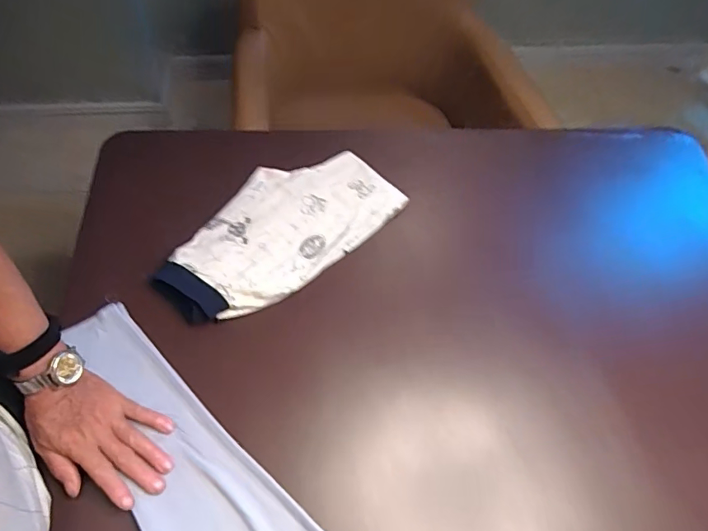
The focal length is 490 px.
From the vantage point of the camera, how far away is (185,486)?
50.6 cm

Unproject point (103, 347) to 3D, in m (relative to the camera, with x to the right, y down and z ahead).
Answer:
(-0.322, 0.105, 0.584)

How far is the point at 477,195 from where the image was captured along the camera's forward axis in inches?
40.21

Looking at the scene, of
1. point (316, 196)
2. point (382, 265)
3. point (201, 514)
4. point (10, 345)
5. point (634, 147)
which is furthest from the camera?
point (382, 265)

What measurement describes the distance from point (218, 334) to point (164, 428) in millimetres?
137

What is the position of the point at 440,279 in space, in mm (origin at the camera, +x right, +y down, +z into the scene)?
(186, 33, 1148)

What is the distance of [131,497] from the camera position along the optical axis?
48.3 centimetres

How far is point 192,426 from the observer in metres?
0.54

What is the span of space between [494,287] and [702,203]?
38.2cm

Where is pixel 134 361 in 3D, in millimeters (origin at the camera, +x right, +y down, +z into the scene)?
(-276, 121, 577)

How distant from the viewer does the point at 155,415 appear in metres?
0.53

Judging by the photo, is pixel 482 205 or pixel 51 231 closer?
pixel 482 205

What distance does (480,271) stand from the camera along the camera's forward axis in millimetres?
1123

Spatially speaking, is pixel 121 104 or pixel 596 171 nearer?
pixel 596 171

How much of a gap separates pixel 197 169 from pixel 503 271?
676mm

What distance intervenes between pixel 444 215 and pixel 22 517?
88.9cm

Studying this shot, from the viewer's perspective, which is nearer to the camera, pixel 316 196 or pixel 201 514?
pixel 201 514

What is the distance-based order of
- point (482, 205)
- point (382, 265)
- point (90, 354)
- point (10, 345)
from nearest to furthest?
point (10, 345) → point (90, 354) → point (482, 205) → point (382, 265)

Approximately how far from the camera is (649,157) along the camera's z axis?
0.95 metres

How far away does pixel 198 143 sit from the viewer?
0.82m

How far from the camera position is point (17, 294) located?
0.45m

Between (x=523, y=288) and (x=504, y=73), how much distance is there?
0.58 m

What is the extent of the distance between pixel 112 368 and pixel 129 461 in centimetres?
13.4
